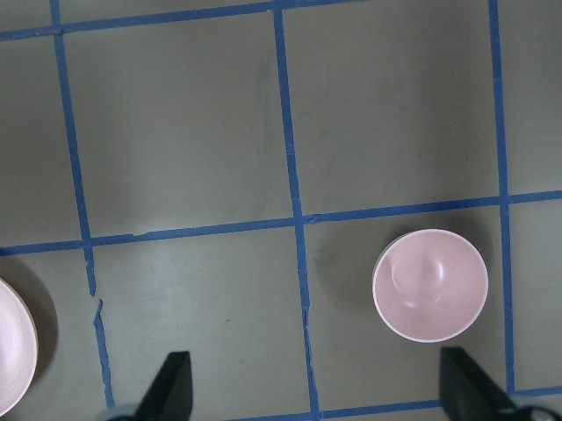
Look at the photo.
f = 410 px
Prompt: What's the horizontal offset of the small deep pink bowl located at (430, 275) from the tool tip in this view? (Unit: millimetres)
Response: 157 millimetres to the right

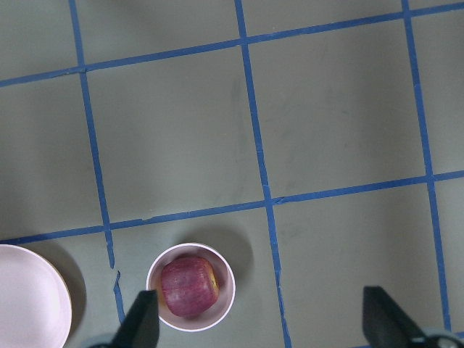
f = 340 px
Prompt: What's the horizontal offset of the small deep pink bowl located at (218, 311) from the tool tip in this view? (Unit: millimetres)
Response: 35 millimetres to the left

